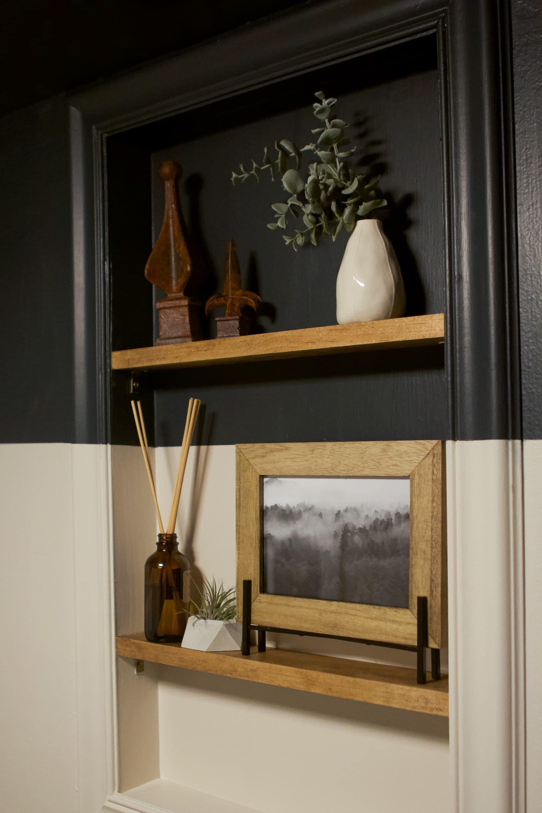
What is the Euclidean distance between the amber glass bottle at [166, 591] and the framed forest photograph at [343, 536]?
27 cm

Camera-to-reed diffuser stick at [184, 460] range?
141 cm

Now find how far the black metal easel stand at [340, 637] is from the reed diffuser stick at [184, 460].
33 cm

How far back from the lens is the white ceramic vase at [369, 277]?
122 cm

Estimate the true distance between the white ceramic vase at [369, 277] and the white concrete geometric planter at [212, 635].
47 cm

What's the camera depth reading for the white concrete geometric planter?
131 cm

